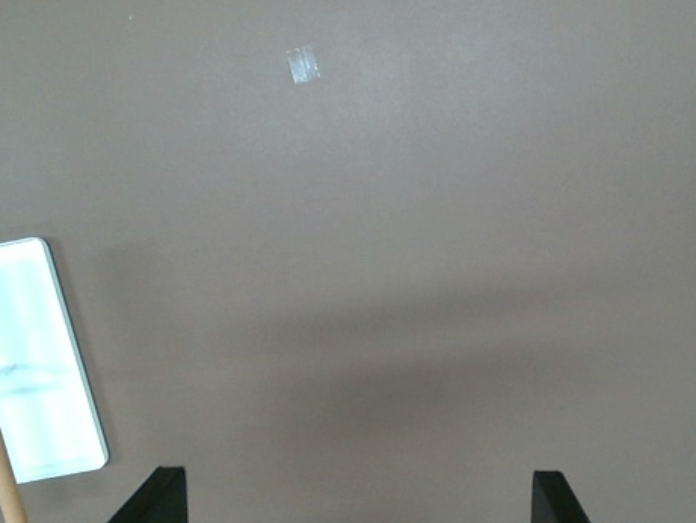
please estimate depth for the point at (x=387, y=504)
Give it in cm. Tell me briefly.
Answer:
The depth is 60.6 cm.
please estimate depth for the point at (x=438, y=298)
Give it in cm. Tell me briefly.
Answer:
The depth is 56.7 cm.
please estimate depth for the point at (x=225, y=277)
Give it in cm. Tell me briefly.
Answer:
The depth is 58.3 cm.
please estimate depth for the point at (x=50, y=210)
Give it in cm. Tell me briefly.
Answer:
The depth is 58.8 cm.
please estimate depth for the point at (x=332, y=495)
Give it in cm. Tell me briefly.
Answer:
The depth is 60.9 cm.
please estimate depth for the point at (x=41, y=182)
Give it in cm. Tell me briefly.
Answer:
The depth is 58.4 cm.
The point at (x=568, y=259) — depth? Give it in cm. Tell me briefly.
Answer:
55.0 cm from the camera.
